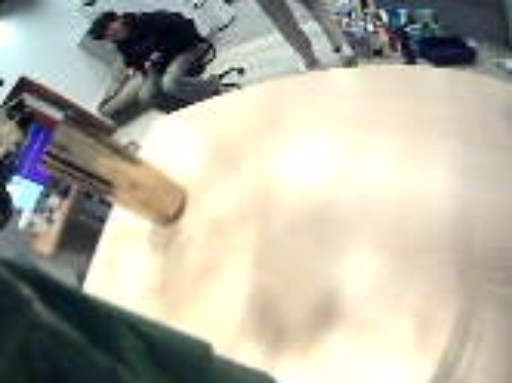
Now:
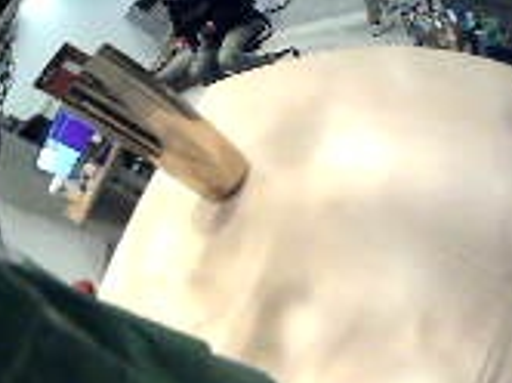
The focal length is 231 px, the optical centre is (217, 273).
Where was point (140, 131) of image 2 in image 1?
[101, 179]
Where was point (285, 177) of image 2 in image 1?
[209, 202]
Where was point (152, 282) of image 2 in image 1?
[122, 294]
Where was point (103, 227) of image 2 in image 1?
[71, 255]
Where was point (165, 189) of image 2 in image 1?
[125, 218]
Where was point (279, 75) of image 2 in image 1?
[207, 115]
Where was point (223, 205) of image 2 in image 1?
[173, 227]
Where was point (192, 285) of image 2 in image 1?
[152, 290]
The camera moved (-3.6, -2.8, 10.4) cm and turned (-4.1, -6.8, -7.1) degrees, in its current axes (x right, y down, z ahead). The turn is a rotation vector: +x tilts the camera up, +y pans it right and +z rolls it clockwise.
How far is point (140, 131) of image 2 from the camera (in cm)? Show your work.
Match in image 1: (101, 179)
Lens distortion: too large to triangulate
Depth: about 25.2 cm
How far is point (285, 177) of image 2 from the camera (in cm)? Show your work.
Match in image 1: (209, 202)
Lens distortion: too large to triangulate
Depth: about 26.4 cm
